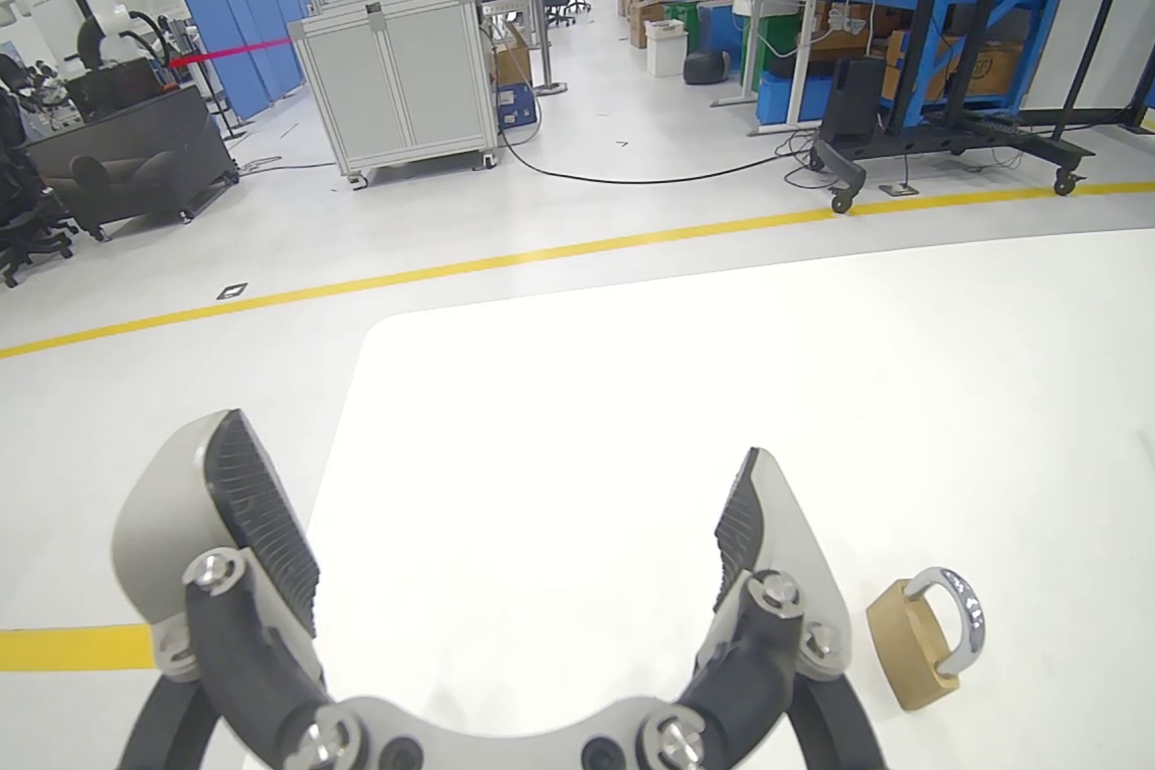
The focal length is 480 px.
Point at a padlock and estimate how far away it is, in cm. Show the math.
Position in the image: (922, 636)
Endpoints: (903, 580), (957, 689)
Apparent span = √((957 - 903)² + (689 - 580)²) = 122 px
Real span ≈ 4.5 cm
Depth = focal length · real span / apparent span = 480 · 4.5 / 122 = 17.7 cm
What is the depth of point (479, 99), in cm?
254.6
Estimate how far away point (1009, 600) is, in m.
0.22
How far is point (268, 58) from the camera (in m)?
5.02
